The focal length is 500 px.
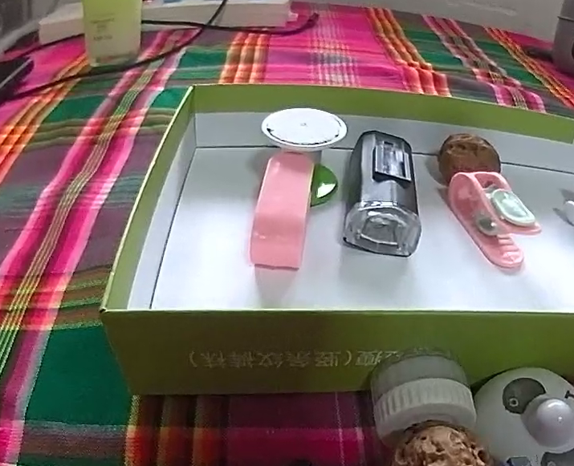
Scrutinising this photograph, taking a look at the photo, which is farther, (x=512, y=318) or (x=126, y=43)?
(x=126, y=43)

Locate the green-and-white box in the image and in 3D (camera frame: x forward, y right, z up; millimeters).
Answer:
[302, 353], at (126, 4, -31)

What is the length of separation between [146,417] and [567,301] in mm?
161

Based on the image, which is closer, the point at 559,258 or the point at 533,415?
the point at 533,415

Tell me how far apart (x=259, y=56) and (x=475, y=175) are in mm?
219

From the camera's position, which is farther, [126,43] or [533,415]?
[126,43]

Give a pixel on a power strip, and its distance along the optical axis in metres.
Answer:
(209, 1), 0.435 metres

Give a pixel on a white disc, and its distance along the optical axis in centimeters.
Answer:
(304, 128), 20.0 centimeters

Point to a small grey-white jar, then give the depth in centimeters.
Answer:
[421, 399], 11.2 centimeters

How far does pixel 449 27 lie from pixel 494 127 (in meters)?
0.334

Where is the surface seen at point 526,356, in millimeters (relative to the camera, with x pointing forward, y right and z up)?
(128, 69, -35)

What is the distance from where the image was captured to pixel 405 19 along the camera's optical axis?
51.2 centimetres

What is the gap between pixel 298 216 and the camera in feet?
0.559

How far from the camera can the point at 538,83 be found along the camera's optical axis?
1.291 ft

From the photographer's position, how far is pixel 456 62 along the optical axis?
1.313 feet

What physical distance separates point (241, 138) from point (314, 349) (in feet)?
0.486

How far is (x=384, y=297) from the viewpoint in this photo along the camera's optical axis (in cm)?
17.1

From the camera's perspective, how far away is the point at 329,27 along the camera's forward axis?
45.4 cm

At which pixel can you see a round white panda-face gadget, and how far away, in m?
[538,425], 0.108 m

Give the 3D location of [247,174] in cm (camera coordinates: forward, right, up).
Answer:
(23.1, -1.9, 2.8)

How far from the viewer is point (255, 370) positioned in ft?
0.427

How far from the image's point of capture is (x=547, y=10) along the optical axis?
59.3 cm
